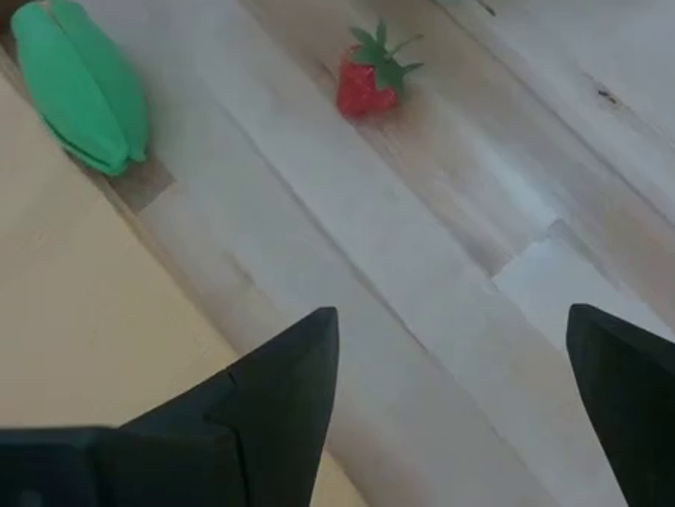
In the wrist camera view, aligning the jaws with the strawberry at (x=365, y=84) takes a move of 3.1 centimetres to the left and 4.4 centimetres up.
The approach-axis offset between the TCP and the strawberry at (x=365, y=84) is 14.0 centimetres.
